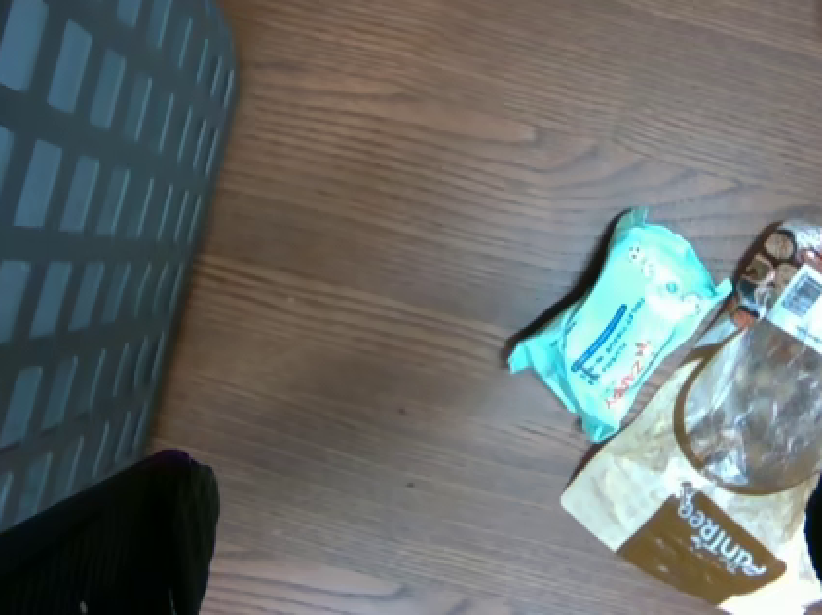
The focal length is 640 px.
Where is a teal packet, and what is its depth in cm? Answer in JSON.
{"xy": [593, 353], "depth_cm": 35.3}
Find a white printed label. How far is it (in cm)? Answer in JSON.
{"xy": [813, 312], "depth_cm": 35.4}
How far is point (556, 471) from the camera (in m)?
0.38
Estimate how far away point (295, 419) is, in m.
0.37
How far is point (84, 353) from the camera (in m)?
0.24
